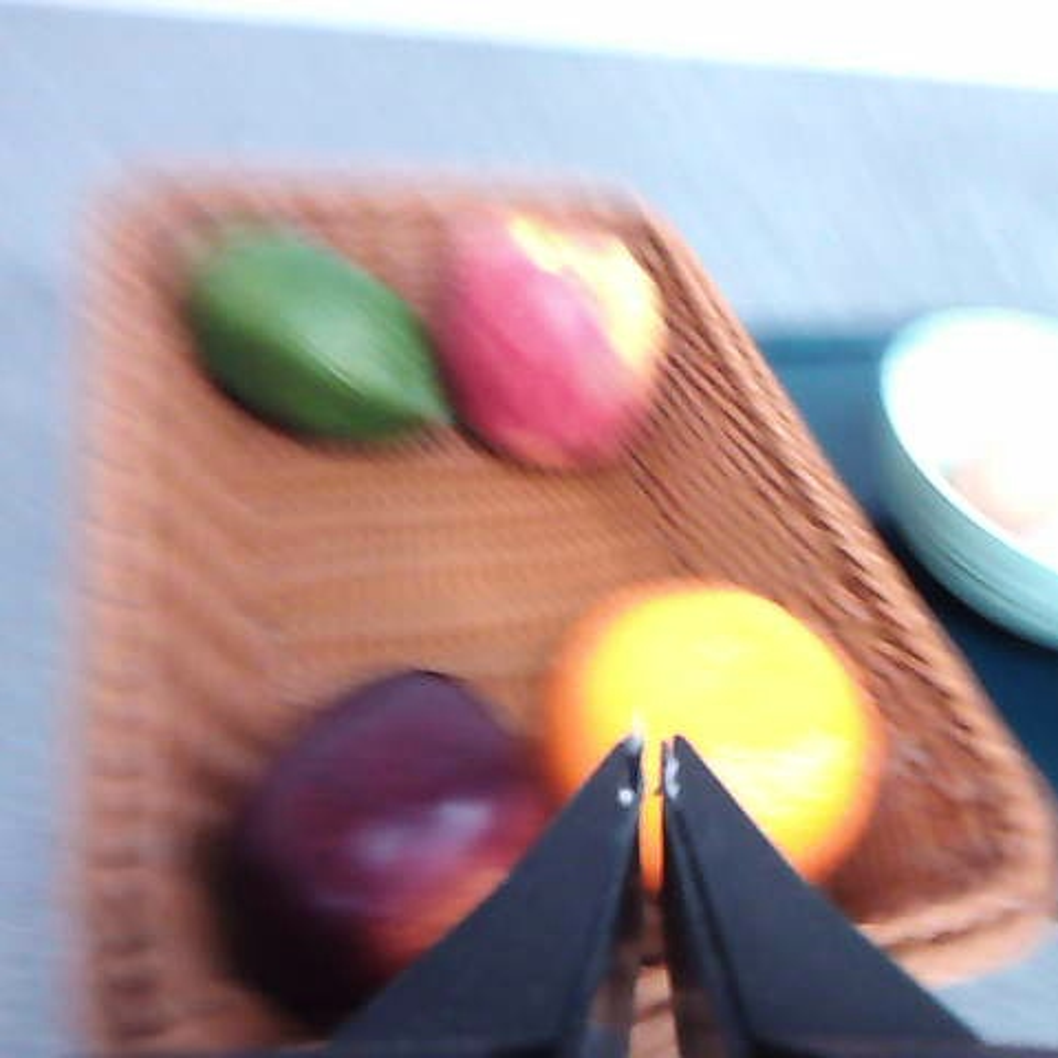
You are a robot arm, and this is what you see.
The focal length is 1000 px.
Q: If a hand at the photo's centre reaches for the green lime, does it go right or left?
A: left
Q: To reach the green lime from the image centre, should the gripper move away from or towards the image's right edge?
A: away from
